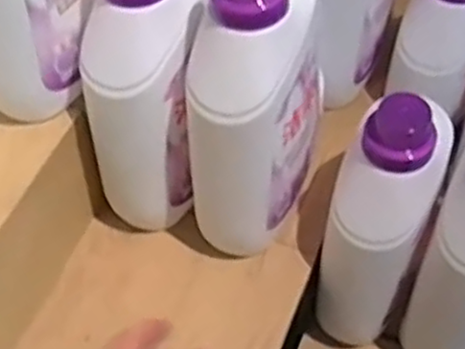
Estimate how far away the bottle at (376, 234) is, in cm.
75.5
